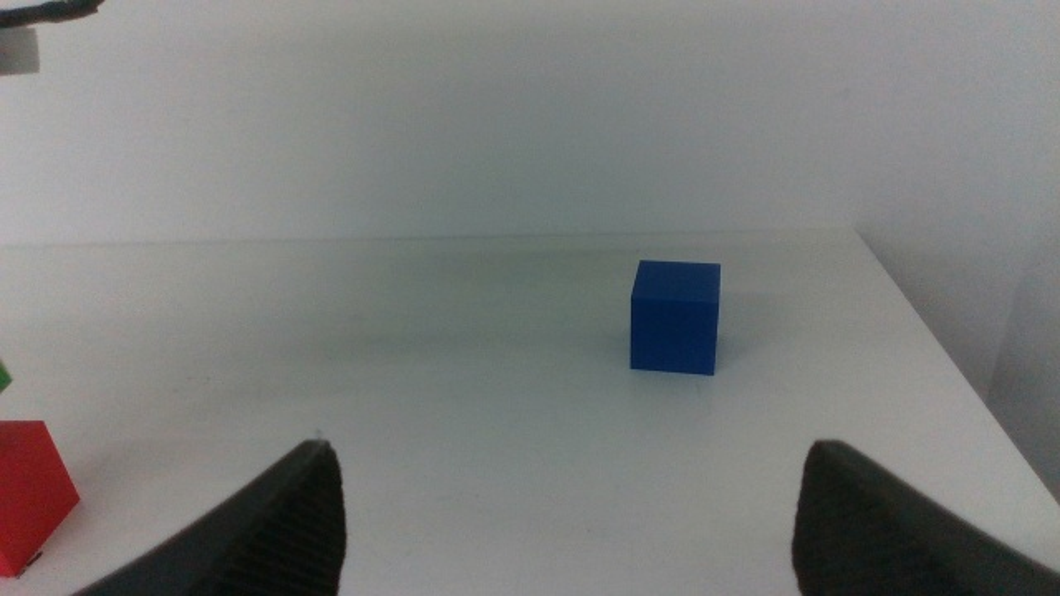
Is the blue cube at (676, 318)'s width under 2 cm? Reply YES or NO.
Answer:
NO
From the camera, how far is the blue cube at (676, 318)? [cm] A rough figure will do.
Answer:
~43 cm
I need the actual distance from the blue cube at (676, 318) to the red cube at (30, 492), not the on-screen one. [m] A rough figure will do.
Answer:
~0.33 m
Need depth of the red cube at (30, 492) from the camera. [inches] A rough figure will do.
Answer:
~13 in
